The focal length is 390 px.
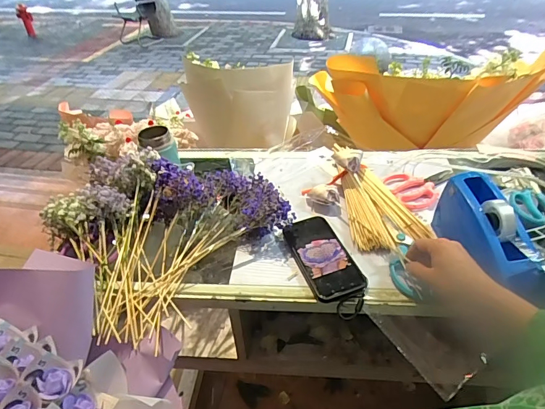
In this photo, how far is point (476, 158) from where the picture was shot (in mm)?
784

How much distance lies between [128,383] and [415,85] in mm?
806

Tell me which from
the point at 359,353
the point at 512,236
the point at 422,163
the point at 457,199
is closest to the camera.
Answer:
the point at 512,236

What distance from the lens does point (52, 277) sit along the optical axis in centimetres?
48.6

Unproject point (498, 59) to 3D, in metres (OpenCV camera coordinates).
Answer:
(0.511, -0.328, 0.861)

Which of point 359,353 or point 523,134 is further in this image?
point 523,134

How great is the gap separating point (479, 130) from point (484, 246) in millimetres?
599

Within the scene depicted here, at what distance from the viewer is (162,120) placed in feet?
4.483

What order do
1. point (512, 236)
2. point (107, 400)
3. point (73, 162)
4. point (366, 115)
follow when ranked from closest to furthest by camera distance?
1. point (107, 400)
2. point (512, 236)
3. point (366, 115)
4. point (73, 162)

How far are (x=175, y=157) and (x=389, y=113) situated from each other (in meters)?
0.530

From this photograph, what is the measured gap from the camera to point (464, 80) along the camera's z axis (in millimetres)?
856

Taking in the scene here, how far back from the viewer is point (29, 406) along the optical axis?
0.399 metres

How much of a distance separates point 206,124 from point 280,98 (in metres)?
0.296

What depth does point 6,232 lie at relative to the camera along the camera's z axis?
2.100 m

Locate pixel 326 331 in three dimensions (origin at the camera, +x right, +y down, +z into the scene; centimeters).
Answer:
(9.5, 22.3, 67.7)

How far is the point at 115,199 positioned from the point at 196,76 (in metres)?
0.682

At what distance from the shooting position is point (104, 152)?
1290 millimetres

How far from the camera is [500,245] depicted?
1.638 feet

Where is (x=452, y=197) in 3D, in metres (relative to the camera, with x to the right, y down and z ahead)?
(0.271, -0.011, 0.576)

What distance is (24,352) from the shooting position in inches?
17.45

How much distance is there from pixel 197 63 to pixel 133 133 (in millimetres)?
344

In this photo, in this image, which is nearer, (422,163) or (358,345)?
(358,345)

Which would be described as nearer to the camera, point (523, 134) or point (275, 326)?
point (275, 326)
